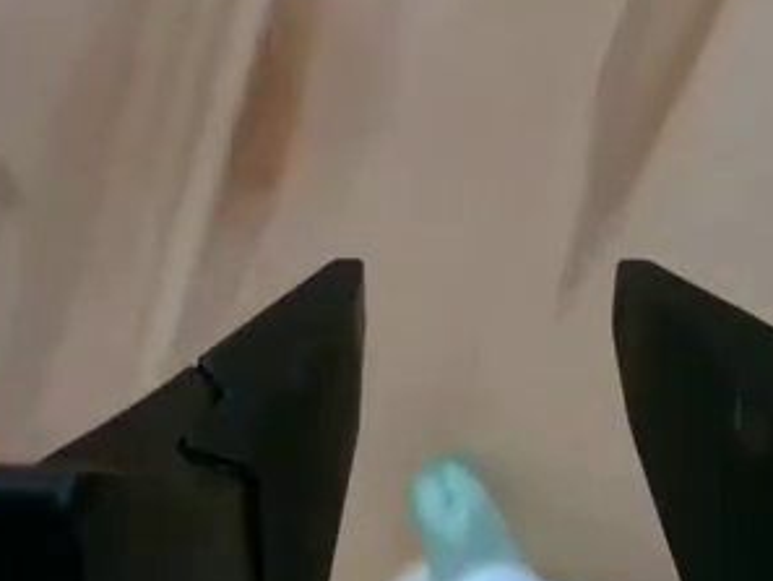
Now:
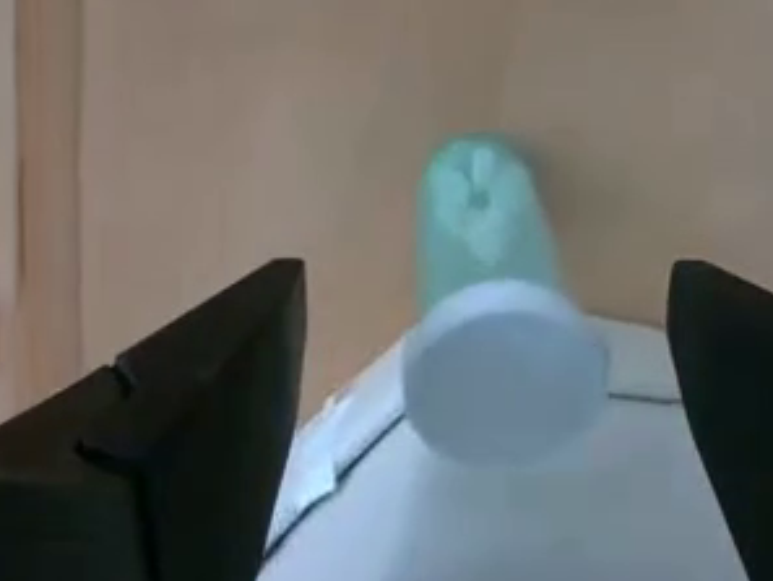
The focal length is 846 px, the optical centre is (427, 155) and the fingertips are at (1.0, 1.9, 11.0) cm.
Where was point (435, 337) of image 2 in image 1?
out of view
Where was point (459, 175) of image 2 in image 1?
[435, 481]
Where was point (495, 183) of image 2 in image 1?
[460, 487]
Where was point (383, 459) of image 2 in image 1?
out of view
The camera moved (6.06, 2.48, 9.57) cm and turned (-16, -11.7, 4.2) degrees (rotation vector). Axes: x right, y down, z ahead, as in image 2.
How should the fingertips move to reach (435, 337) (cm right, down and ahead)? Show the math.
In image 1: out of view, so can't triangulate
Depth ≈ 12.3 cm
Right of the camera = (x - centre x) * depth / focal length = (435 - 427) * 12.3 / 846 = 0.1 cm
Down from the camera = (y - centre y) * depth / focal length = (337 - 155) * 12.3 / 846 = 2.6 cm
Offset = (right, down, depth) - fingertips = (0.1, 2.6, 12.3) - (1.0, 1.9, 11.0) = (-0.9, 0.7, 1.3) cm
Would closing now pinch that exact spot? maybe
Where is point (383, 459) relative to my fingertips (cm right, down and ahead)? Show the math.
In image 1: out of view, so can't triangulate
Depth ≈ 16.3 cm
Right of the camera = (x - centre x) * depth / focal length = (383 - 427) * 16.3 / 846 = -0.8 cm
Down from the camera = (y - centre y) * depth / focal length = (459 - 155) * 16.3 / 846 = 5.9 cm
Offset = (right, down, depth) - fingertips = (-0.8, 5.9, 16.3) - (1.0, 1.9, 11.0) = (-1.8, 4.0, 5.3) cm
Would closing now pinch that exact spot? no
